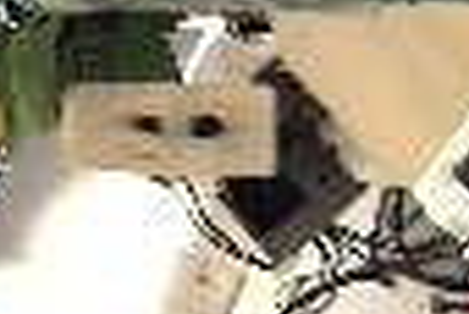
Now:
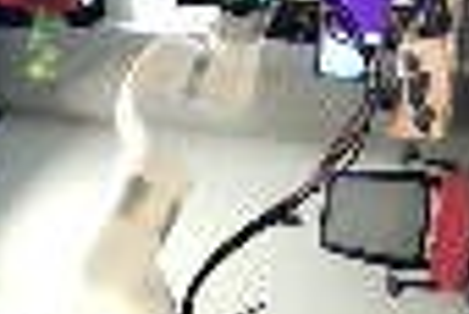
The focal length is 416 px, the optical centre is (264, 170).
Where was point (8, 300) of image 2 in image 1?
[52, 274]
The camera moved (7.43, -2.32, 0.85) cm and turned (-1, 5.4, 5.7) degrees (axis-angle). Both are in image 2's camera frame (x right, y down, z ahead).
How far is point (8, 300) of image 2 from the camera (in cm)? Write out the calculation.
Match in image 1: (52, 274)
Lens distortion: too large to triangulate
Depth ≈ 177.1 cm
